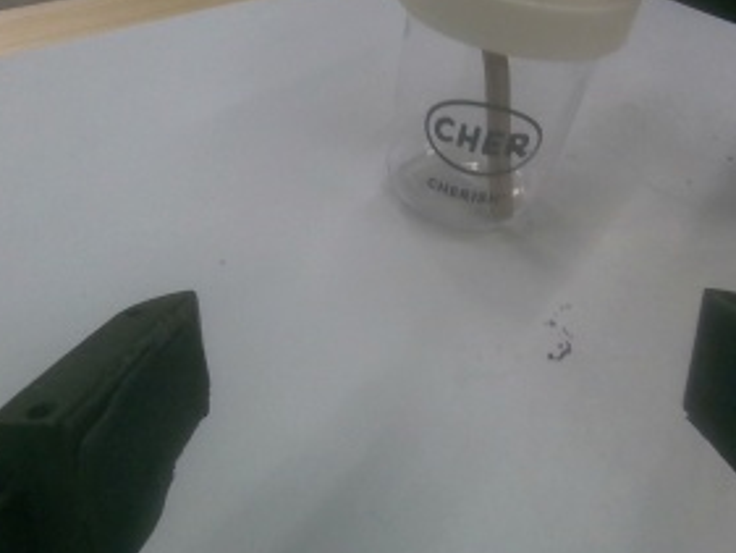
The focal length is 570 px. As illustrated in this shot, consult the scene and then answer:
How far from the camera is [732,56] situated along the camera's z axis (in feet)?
1.383

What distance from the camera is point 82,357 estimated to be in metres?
0.072

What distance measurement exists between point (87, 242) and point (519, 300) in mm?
169

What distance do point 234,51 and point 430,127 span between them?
0.179m

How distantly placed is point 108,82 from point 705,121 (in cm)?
34.7

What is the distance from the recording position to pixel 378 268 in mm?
227

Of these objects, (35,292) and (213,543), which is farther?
(35,292)

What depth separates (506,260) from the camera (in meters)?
0.238

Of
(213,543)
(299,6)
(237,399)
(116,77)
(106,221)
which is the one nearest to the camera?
(213,543)

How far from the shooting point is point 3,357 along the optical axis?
0.601 ft

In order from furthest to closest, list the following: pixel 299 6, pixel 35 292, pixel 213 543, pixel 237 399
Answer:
pixel 299 6
pixel 35 292
pixel 237 399
pixel 213 543

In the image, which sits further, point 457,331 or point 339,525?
point 457,331

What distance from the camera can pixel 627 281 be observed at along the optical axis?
0.776ft

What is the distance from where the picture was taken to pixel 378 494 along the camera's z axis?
16.4cm

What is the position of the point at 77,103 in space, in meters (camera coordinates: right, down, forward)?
(-0.142, -0.085, 0.283)

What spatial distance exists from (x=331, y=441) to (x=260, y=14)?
30.6 cm

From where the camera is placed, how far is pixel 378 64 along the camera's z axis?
0.346 meters

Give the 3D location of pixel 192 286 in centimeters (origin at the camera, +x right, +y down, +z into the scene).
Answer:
(-6.4, 0.4, 21.1)

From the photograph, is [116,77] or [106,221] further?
[116,77]

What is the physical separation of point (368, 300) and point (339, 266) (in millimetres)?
20

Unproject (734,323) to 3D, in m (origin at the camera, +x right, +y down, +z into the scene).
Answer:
(0.054, 0.007, 0.081)

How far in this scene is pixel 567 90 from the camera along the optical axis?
199mm

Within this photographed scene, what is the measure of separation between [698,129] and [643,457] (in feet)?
0.794
